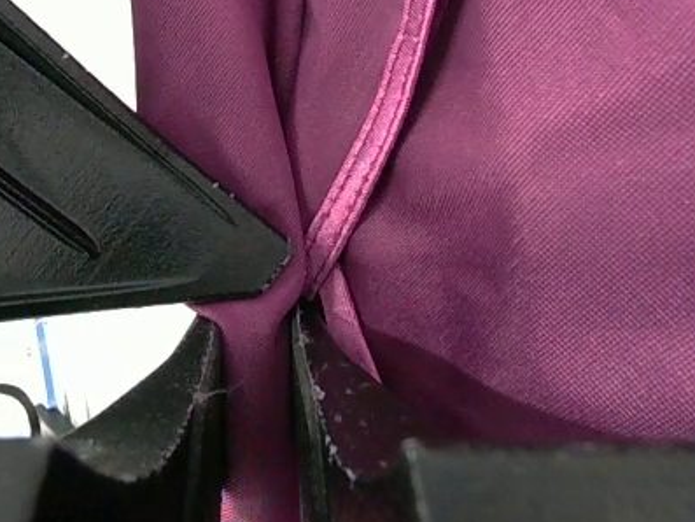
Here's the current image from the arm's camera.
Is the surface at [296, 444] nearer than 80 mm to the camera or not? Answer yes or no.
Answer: No
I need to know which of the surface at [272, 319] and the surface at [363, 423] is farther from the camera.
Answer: The surface at [272, 319] is more distant.
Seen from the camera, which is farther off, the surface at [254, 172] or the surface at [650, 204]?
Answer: The surface at [254, 172] lies farther out.
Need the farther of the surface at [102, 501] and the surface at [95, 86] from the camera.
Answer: The surface at [95, 86] sits farther back.
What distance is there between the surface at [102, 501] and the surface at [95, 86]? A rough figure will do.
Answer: About 91 mm apart.
